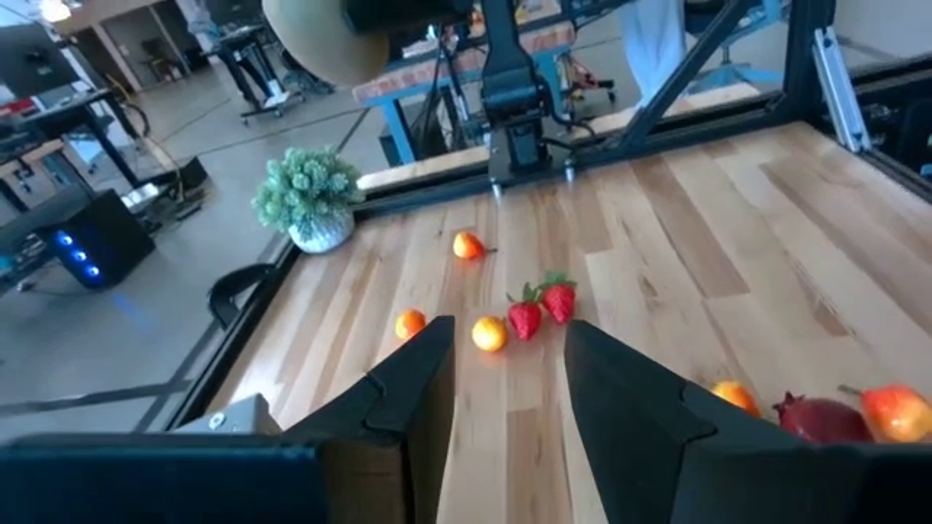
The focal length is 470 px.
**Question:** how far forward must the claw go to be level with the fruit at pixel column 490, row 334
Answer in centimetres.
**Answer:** 28.9 cm

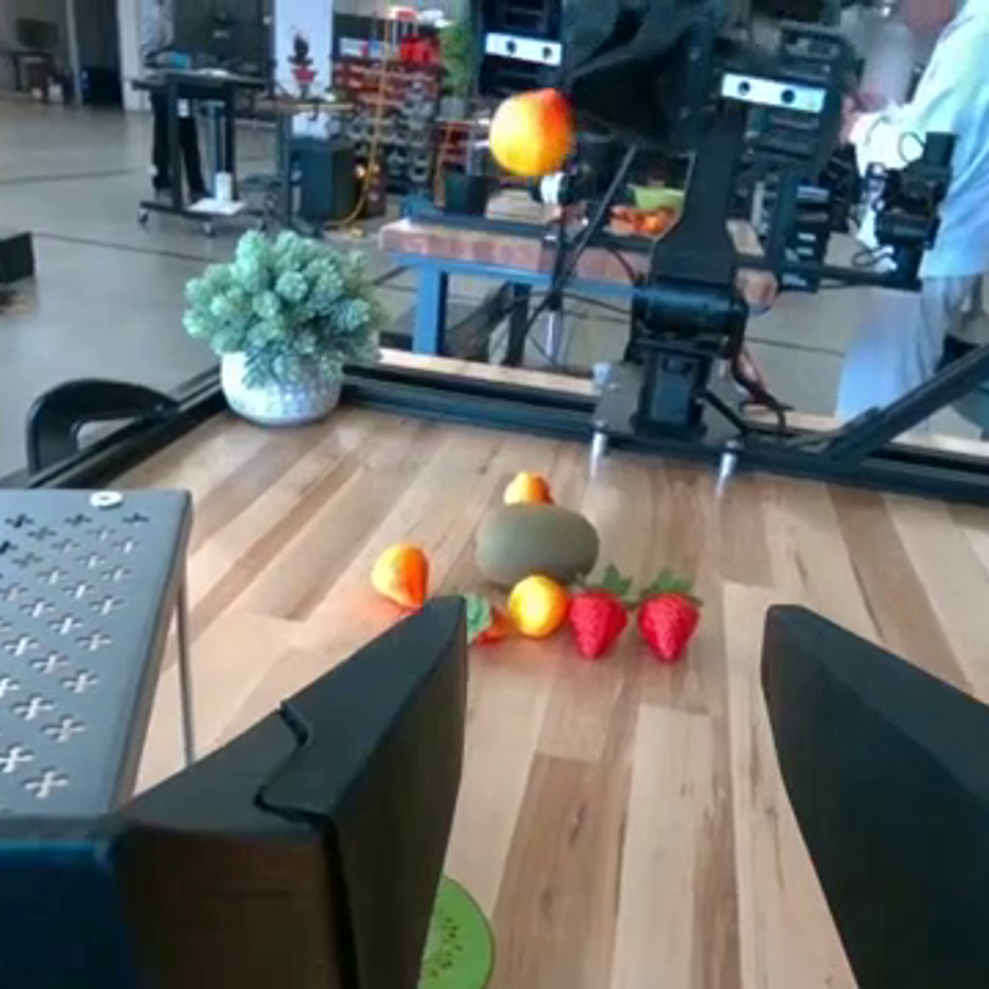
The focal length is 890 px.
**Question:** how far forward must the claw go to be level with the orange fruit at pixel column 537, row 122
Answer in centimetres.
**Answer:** 26.5 cm

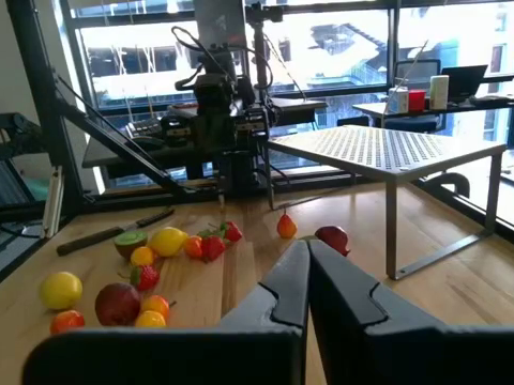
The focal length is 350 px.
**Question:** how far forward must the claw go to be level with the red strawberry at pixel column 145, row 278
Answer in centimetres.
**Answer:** 27.2 cm

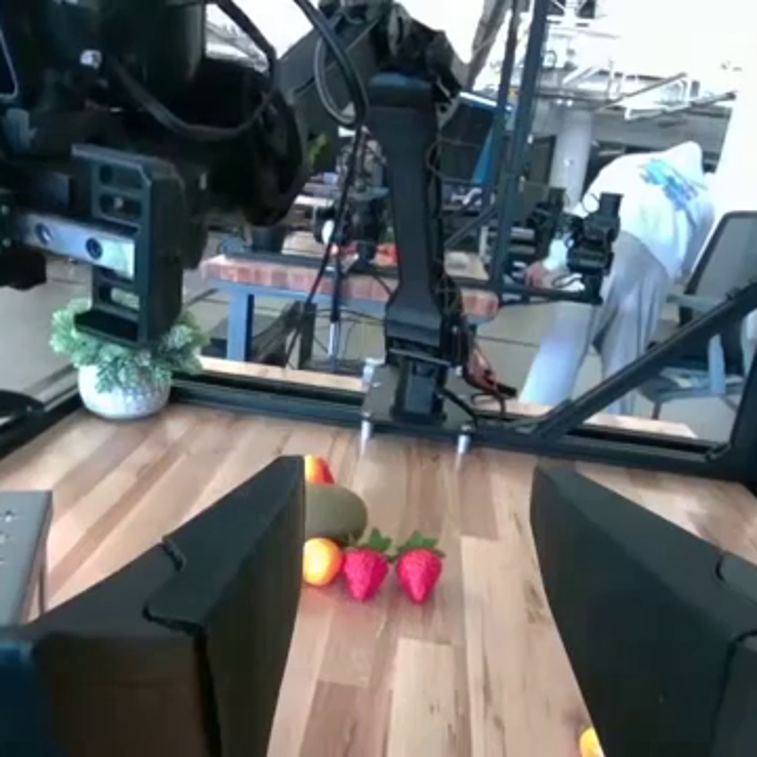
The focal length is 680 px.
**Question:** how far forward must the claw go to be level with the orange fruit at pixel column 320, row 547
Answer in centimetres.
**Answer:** 31.8 cm

